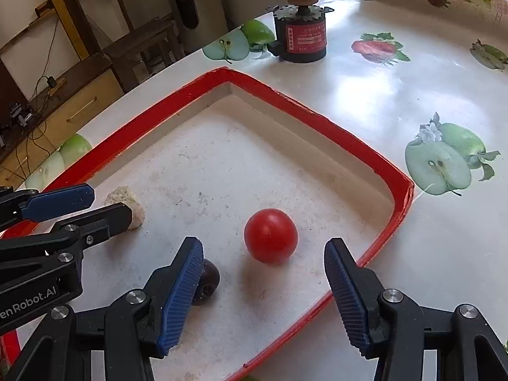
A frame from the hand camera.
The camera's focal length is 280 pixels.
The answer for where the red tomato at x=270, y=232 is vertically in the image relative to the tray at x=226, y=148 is down.
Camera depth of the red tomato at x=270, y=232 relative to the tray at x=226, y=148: closer.
